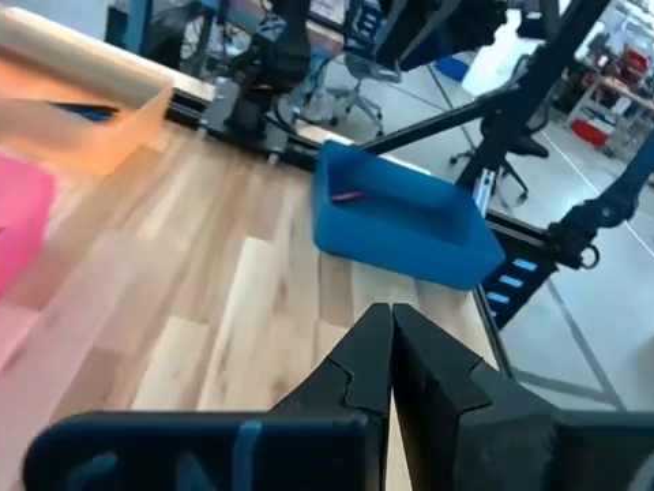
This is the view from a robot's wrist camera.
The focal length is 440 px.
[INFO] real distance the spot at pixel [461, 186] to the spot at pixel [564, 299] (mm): 2330
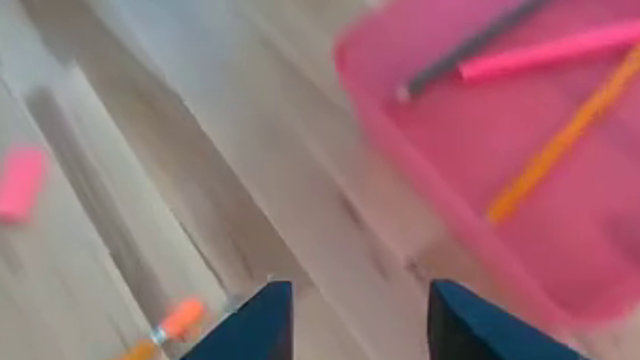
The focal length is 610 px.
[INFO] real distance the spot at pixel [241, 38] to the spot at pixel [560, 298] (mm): 246
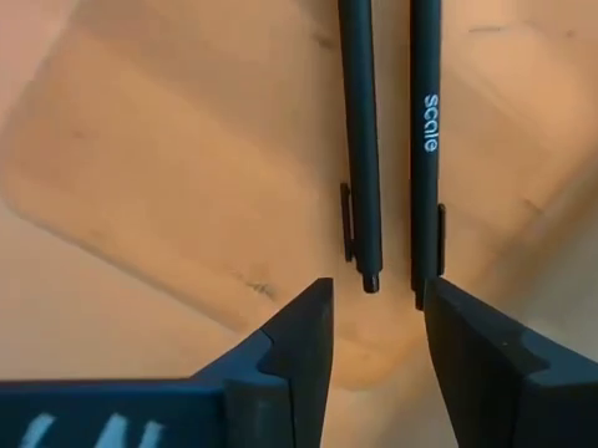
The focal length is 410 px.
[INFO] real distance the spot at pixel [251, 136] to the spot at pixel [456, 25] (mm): 79
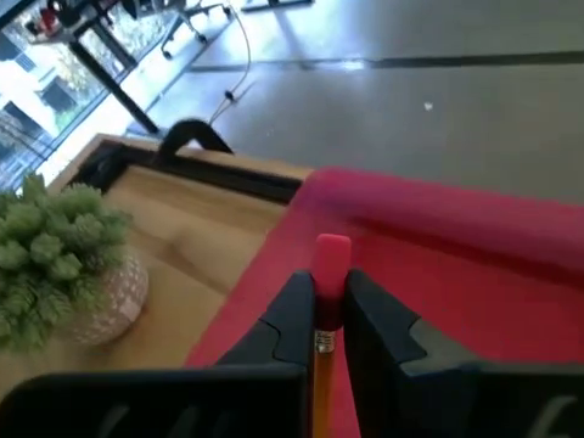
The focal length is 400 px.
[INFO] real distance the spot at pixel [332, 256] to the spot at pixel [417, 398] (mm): 52
